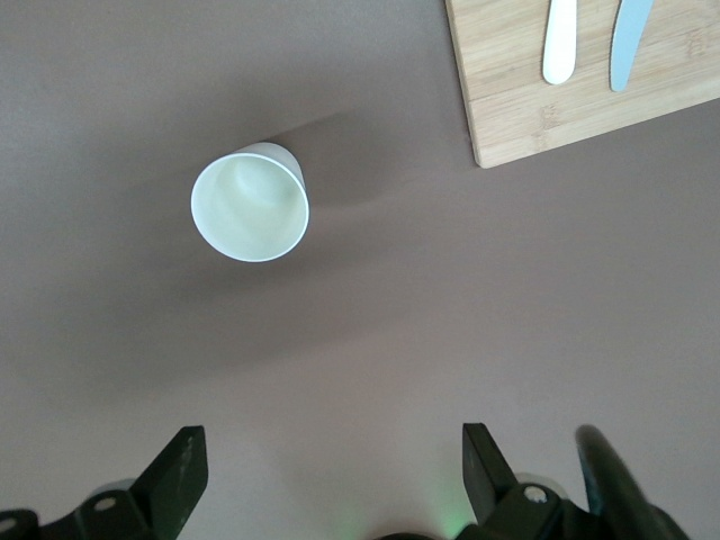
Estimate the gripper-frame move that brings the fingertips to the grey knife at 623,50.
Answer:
right 20.1 cm, then up 20.1 cm, then forward 17.0 cm
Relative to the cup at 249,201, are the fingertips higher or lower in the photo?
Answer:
lower
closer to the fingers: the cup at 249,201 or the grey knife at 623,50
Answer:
cup
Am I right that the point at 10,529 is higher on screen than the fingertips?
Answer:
no
